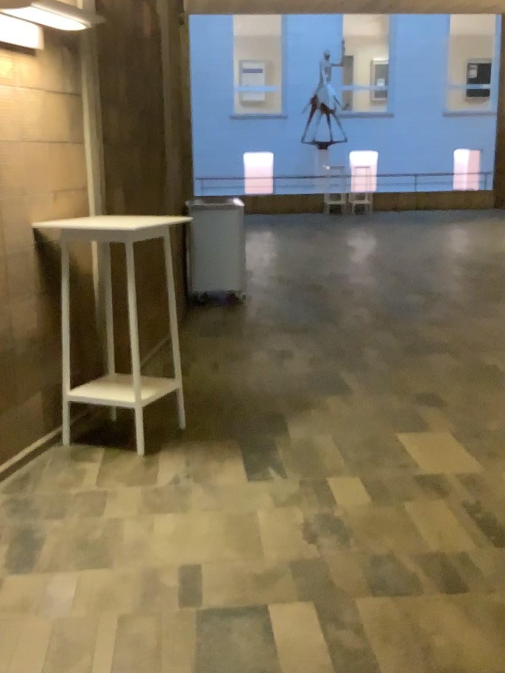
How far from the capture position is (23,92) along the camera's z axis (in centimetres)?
400

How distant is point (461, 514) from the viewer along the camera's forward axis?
138 inches

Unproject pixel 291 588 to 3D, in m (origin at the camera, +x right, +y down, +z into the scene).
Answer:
(0.14, 0.89, 2.94)

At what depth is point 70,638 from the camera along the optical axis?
2.64 metres

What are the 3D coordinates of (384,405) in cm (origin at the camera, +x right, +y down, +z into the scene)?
(78, 41, 493)

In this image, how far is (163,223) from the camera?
14.3 feet

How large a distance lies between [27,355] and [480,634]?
8.32 feet

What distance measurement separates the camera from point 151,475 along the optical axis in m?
3.98

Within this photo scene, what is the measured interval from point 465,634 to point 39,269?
271 cm

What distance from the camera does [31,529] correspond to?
341 cm

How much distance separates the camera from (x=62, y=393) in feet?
14.4

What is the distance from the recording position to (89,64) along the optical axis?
4.67 metres

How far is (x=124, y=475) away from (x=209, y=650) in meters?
1.51

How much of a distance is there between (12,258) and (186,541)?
162 centimetres

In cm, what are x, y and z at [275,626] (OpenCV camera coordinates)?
(7, 94, 270)

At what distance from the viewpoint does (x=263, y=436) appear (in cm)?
447
